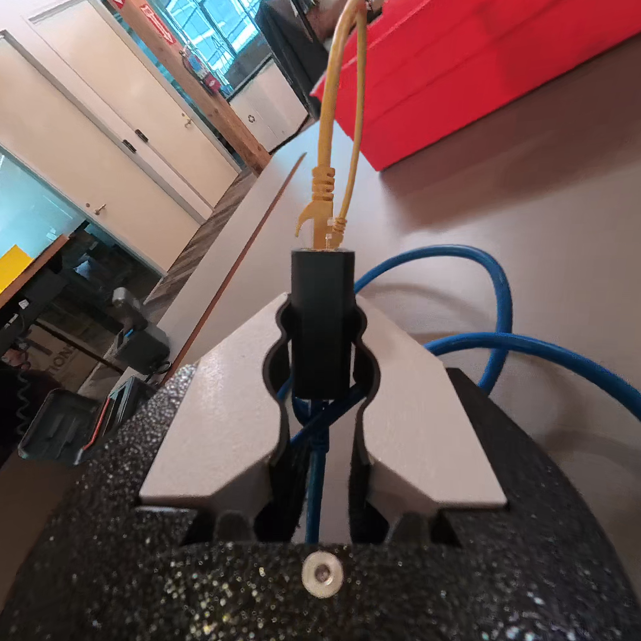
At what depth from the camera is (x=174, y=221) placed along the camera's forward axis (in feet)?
14.250

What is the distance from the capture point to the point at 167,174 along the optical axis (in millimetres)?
4311

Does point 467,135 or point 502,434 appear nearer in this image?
point 502,434

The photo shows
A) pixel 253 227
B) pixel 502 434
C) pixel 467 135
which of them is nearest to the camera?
pixel 502 434

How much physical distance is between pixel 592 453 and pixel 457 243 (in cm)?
15.1

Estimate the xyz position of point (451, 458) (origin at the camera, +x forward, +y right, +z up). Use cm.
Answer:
(7.0, 2.7, -2.8)

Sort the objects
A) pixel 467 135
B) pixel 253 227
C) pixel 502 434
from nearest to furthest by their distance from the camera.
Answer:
pixel 502 434
pixel 467 135
pixel 253 227

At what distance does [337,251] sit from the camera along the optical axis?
0.369 ft

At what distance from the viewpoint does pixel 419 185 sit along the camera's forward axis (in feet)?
1.048

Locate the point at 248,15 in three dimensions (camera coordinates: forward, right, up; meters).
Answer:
(4.715, -0.945, 3.984)

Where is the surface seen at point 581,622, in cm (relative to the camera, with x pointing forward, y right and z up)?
(4.7, 3.6, -4.2)

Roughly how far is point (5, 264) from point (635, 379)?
6.653 ft

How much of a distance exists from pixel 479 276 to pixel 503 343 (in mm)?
96

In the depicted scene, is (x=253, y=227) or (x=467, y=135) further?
(x=253, y=227)

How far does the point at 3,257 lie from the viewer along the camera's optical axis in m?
1.510

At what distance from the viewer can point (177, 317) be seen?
1.716 feet

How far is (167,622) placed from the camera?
0.142ft

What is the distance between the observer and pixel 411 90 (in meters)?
0.315

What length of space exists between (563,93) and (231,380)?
12.94 inches

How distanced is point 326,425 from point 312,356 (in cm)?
2.8

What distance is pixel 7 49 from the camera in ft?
10.986

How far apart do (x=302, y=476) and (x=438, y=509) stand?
87mm
